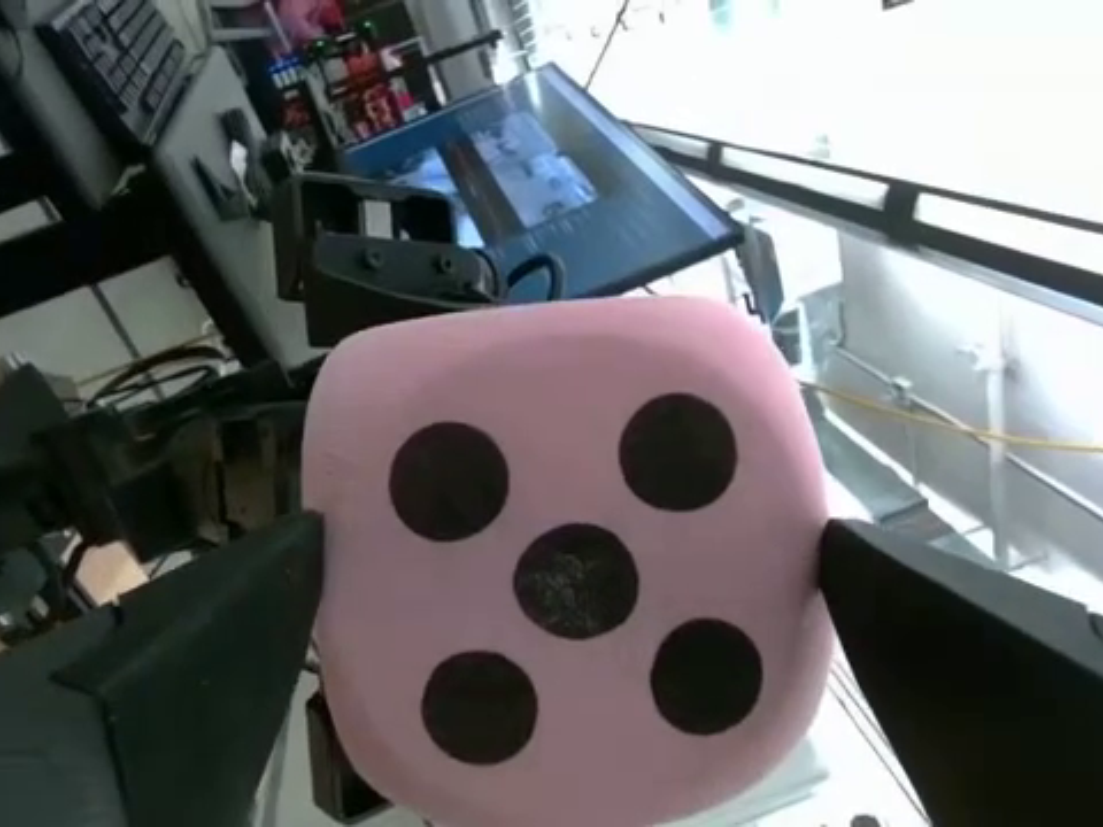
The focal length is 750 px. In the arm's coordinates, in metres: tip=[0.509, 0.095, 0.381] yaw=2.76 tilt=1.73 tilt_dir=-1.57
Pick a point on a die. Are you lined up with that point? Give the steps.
Die: pixel (564, 467)
Going straight down, the gripper lands at: (579, 543)
Offset right in the picture ≈ -0.012 m
Offset up in the picture ≈ -0.003 m
Picture right, in the arm's axes = (cos(yaw), sin(yaw)) = (cos(2.76), sin(2.76)) = (-0.928, 0.372)
Picture up, in the arm's axes = (-sin(yaw), cos(yaw)) = (-0.372, -0.928)
Move = offset right × picture right + offset up × picture up = -0.012 × (-0.928, 0.372) + (-0.003) × (-0.372, -0.928) = (0.012, -0.002) m
Goal = tip + move = (0.509, 0.095) + (0.012, -0.002) = (0.521, 0.093) m
Length of the move = √(0.012² + (-0.002)²) = 0.012 m
Lined up (within 0.02 m)? 0.012 < 0.02, so yes
